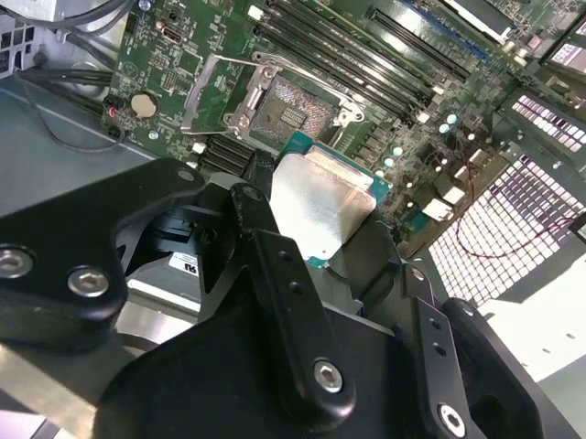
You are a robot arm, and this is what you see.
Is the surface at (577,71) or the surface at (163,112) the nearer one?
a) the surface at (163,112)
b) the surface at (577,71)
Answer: b
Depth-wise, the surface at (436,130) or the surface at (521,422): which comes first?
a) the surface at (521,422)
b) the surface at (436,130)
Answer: a
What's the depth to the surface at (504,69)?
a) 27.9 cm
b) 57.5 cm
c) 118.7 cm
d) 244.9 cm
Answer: a
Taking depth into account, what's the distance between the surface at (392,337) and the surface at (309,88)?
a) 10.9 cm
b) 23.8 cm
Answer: b
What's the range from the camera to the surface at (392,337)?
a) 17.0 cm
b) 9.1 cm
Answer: b
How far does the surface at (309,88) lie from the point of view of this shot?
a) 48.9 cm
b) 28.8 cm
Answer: b
